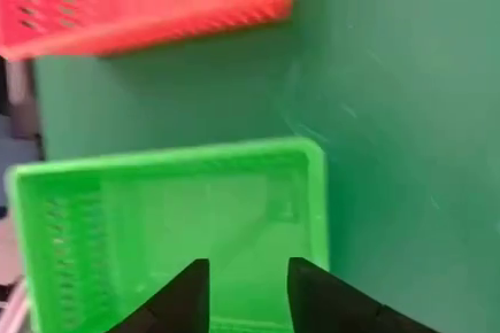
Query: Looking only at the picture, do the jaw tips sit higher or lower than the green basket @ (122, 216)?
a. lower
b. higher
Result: a
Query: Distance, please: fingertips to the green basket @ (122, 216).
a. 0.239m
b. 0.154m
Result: b
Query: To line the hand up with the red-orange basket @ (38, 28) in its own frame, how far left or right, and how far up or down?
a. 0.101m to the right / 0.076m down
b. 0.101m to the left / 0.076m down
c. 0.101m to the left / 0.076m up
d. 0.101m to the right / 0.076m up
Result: c
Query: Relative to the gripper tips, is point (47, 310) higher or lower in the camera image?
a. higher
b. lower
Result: b
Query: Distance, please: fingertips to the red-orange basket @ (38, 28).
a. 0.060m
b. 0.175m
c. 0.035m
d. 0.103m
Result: b
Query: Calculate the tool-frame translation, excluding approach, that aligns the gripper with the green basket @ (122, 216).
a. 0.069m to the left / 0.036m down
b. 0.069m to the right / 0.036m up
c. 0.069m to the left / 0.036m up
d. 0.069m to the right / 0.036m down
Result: a
